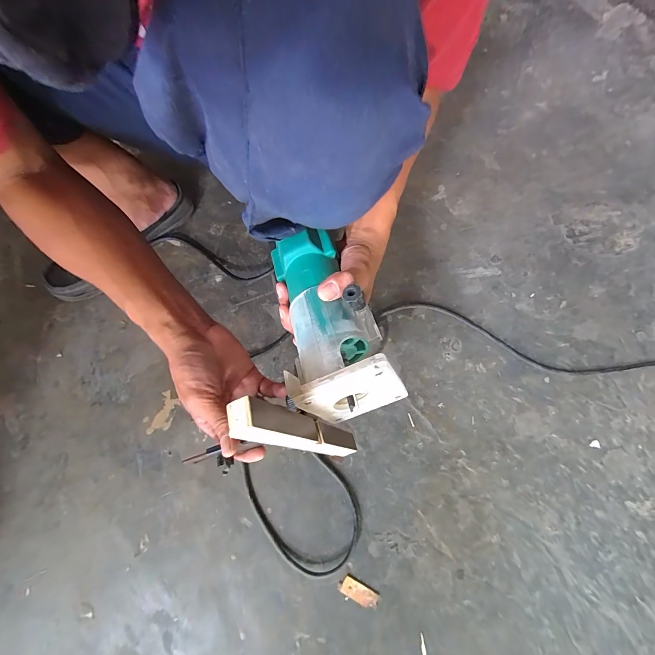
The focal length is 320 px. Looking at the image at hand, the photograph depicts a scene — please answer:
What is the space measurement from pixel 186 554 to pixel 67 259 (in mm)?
412

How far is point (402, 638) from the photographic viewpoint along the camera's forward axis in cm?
41.6

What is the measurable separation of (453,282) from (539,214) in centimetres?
21.0

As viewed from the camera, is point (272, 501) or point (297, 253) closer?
point (297, 253)

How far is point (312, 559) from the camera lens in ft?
1.44

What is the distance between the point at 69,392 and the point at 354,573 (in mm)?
504

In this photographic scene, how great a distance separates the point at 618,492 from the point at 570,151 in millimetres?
589

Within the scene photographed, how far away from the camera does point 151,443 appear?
48.3cm

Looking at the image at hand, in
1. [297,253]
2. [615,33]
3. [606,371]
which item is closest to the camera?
[297,253]

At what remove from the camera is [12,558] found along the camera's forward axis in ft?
1.43

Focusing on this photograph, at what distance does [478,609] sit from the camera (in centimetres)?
42.3

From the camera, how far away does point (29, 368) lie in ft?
1.68

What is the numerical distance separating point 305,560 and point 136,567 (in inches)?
9.31

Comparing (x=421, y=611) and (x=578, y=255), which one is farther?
(x=578, y=255)

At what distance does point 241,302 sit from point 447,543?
1.568 feet

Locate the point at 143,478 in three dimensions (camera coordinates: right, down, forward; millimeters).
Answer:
(-272, 223, 470)

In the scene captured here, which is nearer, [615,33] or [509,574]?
[509,574]

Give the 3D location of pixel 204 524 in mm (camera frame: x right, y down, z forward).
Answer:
(-177, 283, 457)

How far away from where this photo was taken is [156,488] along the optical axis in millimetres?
466

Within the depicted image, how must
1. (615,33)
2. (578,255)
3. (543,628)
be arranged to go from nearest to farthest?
(543,628) < (578,255) < (615,33)

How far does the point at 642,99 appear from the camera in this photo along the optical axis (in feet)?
2.04

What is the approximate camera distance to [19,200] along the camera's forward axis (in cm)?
31.2

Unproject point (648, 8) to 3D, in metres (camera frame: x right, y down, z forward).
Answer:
(0.691, -0.687, 0.684)
